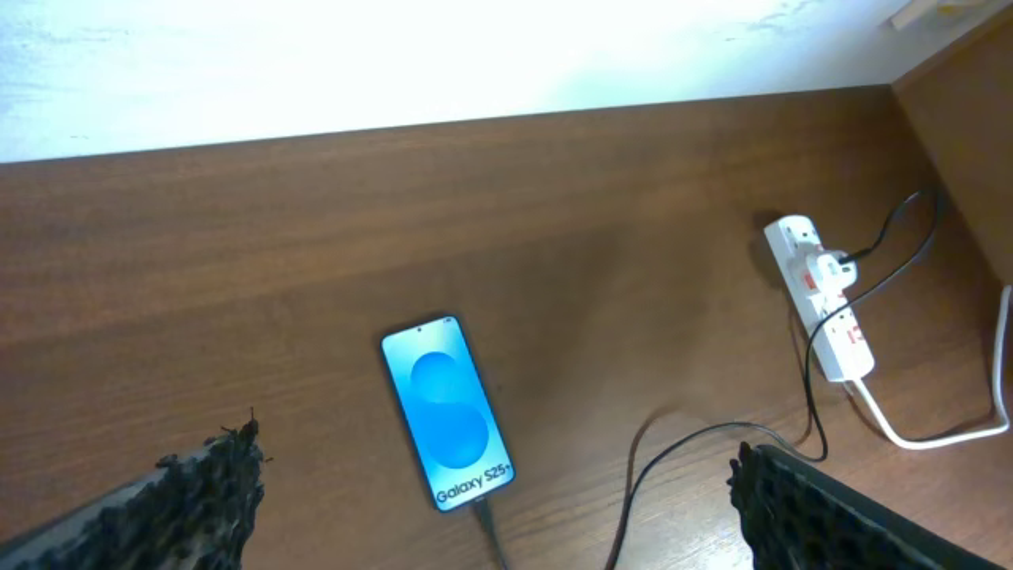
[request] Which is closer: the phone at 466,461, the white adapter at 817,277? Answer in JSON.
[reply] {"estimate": "phone"}
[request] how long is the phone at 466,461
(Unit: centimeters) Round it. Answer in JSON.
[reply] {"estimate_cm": 16}
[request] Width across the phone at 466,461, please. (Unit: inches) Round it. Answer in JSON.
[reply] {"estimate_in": 3}
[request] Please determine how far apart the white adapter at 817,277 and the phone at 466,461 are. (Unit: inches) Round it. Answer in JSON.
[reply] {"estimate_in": 18}
